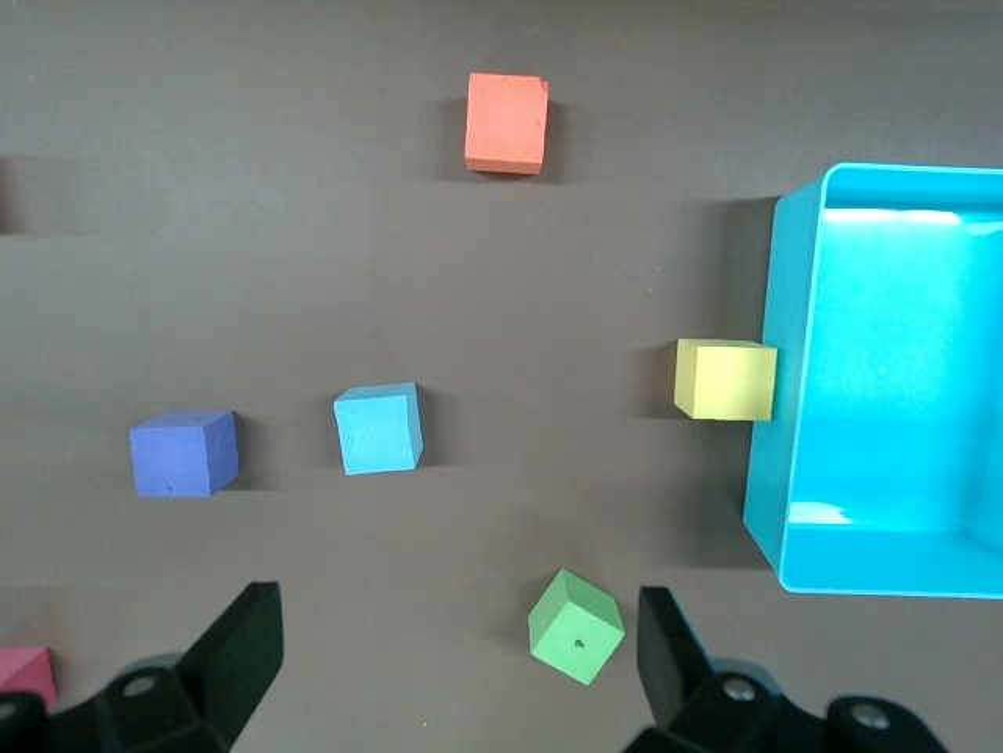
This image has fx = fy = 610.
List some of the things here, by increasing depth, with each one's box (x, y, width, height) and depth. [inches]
1. orange cube: [465, 72, 84, 102], 17.5 in
2. yellow cube: [674, 339, 103, 81], 18.8 in
3. light blue cube: [334, 383, 89, 92], 19.3 in
4. purple blue cube: [130, 411, 108, 86], 19.4 in
5. green cube: [528, 569, 97, 117], 20.3 in
6. blue plastic bin: [744, 163, 259, 435], 21.7 in

